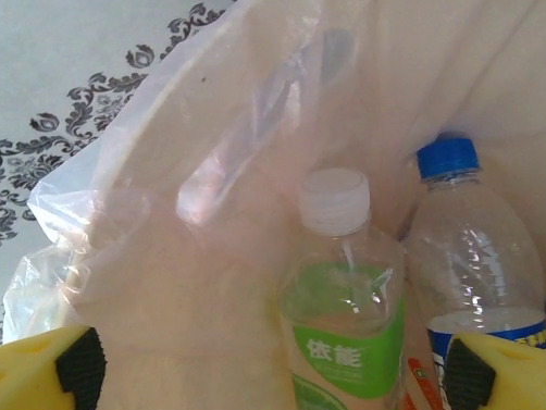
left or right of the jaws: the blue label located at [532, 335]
Right.
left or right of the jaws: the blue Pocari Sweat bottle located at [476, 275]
Right.
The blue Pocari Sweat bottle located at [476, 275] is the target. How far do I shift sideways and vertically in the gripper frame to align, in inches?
3.9in right and 2.2in down.
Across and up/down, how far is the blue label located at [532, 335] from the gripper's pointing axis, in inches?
4.7in right and 2.9in down.
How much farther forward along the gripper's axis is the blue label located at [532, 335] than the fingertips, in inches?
3.1in.
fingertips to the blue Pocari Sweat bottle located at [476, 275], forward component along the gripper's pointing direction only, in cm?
10.3cm.
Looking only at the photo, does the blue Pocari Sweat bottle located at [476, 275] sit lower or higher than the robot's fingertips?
Higher.
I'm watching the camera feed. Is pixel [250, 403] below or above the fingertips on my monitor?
Below.
